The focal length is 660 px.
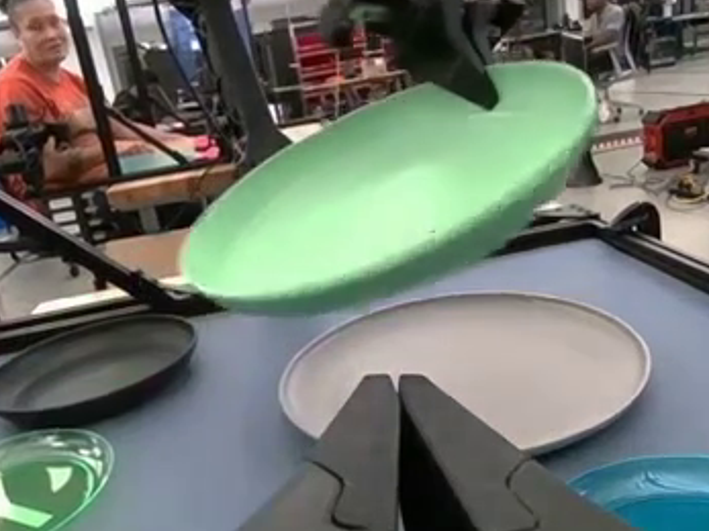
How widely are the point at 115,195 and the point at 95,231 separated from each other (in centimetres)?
18.5

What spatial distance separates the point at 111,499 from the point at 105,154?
174.4 centimetres

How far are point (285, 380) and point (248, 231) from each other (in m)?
0.122

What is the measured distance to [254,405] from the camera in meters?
0.508

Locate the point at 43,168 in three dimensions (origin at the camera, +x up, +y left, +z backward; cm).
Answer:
(30.0, 96.6, -204.7)

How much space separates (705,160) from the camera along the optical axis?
3851 millimetres

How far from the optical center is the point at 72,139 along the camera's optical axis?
205.5cm

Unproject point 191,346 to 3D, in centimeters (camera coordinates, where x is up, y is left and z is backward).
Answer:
(-7.3, 14.8, -59.0)

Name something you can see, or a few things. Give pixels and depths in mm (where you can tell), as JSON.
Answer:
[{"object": "green plate", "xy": [401, 184]}, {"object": "grey plate", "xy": [470, 370], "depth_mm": 499}]

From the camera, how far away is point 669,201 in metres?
3.806

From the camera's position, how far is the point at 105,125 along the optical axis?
6.342 feet

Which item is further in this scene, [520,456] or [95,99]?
[95,99]

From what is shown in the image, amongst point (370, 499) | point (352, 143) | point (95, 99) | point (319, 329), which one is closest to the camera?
point (370, 499)

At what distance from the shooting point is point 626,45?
464.7 cm

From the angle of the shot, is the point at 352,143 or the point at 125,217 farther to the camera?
the point at 125,217

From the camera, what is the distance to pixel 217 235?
1.447ft

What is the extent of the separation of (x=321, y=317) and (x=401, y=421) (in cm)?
58.0

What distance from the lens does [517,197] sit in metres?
0.294
